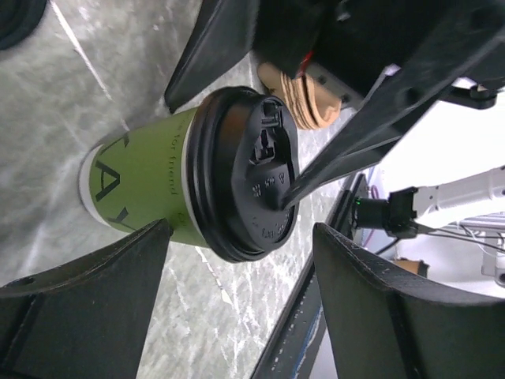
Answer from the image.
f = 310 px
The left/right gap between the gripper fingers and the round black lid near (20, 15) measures 10.6 centimeters to the left.
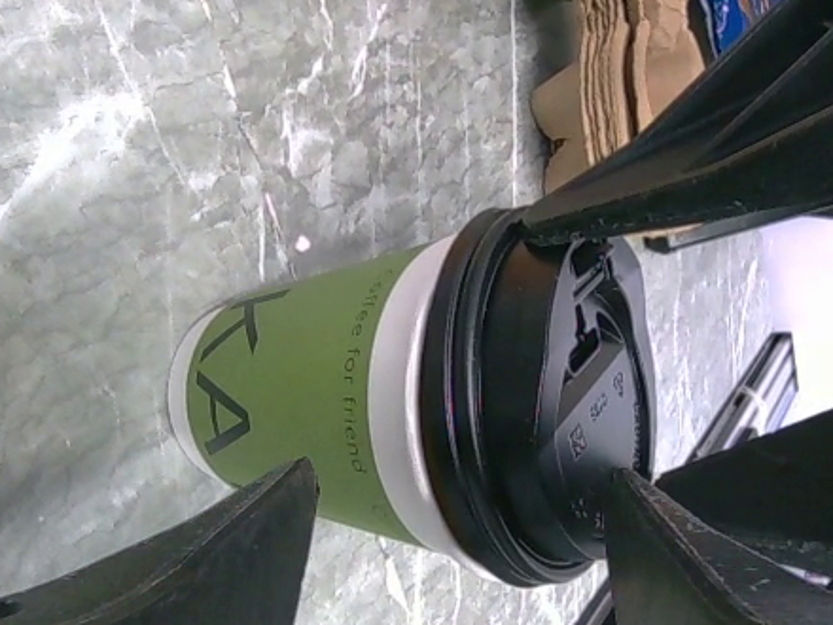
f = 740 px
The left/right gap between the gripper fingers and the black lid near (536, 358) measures 1.6 centimeters to the right.
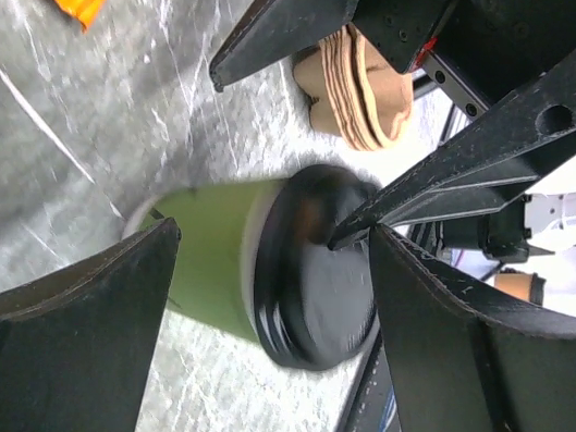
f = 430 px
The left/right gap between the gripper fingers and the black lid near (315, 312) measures 1.6 centimeters to the right.
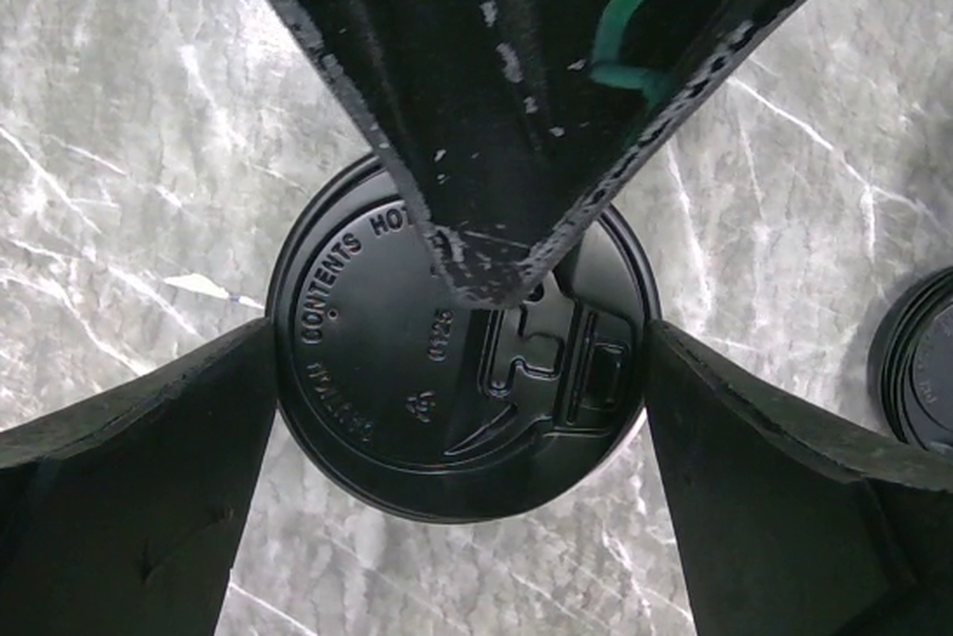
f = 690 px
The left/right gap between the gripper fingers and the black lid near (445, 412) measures 0.3 centimeters to the left.
